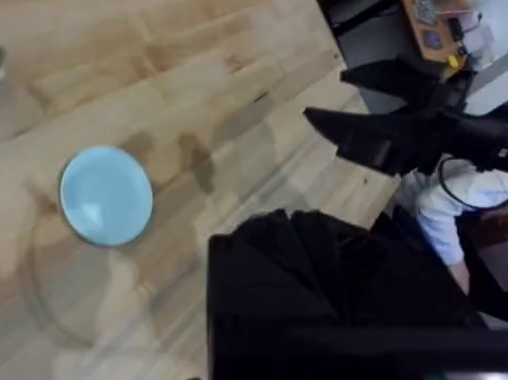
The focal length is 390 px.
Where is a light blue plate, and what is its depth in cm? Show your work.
Pixel: (107, 197)
Edges: (106, 147), (106, 244)
Apparent span = 244 − 147 = 97 px
Physical span ≈ 11.5 cm
Depth = focal length × physical span / apparent span = 390 × 11.5 / 97 = 46.2 cm
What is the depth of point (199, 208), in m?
0.55
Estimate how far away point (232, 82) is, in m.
0.65
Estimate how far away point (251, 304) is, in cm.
13.3
